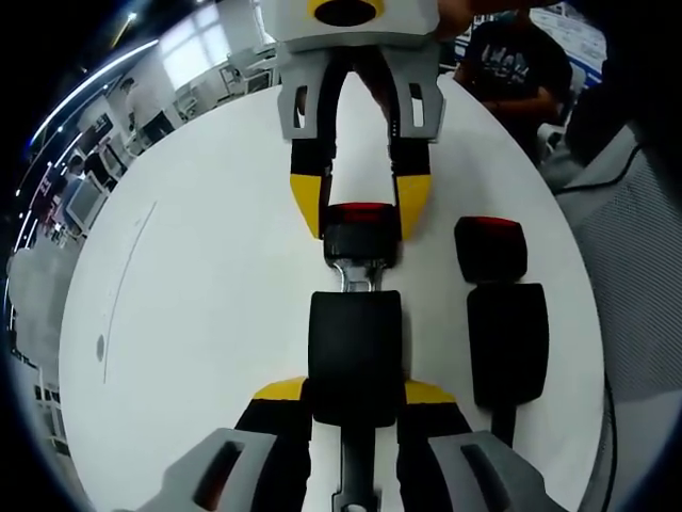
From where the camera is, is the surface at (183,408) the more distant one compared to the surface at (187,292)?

No

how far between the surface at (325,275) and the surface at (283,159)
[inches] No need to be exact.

6 inches

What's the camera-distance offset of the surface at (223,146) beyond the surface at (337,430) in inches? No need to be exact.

6 inches

